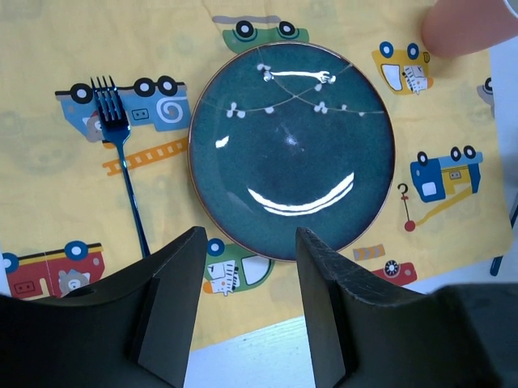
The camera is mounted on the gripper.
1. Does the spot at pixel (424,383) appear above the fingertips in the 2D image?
No.
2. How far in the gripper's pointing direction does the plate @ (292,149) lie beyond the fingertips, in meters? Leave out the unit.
0.164
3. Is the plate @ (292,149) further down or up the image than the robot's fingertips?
Up.
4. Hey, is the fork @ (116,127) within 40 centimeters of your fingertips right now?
Yes.
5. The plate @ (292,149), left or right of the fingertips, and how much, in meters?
right 0.039
